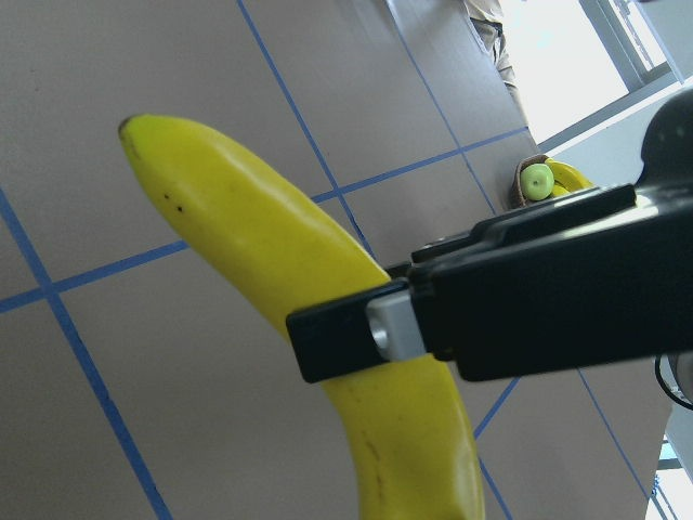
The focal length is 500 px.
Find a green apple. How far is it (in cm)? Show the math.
Pixel: (537, 176)
Edges: (520, 182), (553, 182)
Apparent size = 553 - 520 = 33 px
Real size ≈ 6.9 cm
Distance from the camera = focal length × real size / apparent size = 500 × 6.9 / 33 = 104.5 cm
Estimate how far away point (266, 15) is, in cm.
74.0
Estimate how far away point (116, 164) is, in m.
0.50
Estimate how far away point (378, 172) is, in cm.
78.7
